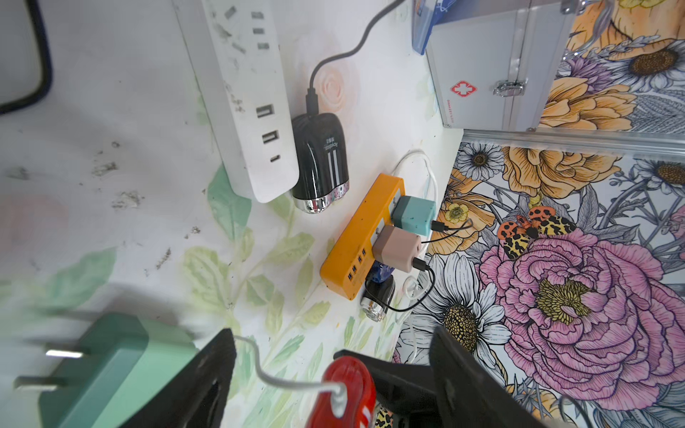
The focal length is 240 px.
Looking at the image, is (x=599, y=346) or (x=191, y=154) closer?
(x=191, y=154)

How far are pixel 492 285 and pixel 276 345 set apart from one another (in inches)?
23.68

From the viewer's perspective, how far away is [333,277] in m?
0.261

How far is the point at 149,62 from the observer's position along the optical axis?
113 millimetres

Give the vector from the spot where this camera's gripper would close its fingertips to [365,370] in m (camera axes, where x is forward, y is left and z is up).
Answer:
(0.046, -0.018, -0.040)

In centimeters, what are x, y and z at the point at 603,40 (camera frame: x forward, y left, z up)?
(41.5, -46.5, 27.0)

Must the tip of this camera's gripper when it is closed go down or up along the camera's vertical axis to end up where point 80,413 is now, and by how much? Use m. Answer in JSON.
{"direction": "down", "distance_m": 0.034}

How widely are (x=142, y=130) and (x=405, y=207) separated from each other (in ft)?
0.901

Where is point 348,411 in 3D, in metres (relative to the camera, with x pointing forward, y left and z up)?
(0.124, -0.007, -0.098)

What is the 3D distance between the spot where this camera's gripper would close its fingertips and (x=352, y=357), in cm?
6.6

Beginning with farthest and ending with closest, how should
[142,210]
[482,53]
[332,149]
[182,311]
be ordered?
[482,53] > [332,149] > [182,311] > [142,210]

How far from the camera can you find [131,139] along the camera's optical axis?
114 mm

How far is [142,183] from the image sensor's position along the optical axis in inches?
4.78

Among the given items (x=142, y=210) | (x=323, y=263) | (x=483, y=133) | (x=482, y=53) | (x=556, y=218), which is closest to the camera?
(x=142, y=210)

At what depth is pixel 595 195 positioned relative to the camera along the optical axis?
0.571 m

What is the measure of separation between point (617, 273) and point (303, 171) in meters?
0.734

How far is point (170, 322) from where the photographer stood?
149 millimetres

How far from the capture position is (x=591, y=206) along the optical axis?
569 mm

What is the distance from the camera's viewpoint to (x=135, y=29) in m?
0.107

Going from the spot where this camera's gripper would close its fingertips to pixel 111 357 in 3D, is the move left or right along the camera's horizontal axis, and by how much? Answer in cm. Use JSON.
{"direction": "left", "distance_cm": 10.0}

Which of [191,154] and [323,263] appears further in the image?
[323,263]

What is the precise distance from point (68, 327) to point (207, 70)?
132mm

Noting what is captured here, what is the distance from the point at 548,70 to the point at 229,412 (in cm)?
51.8

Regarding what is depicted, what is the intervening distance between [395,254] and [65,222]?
0.854 ft

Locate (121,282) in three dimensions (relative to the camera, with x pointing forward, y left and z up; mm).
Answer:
(124, 110, -36)

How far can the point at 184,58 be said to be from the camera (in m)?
0.124

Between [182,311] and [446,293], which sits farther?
[446,293]
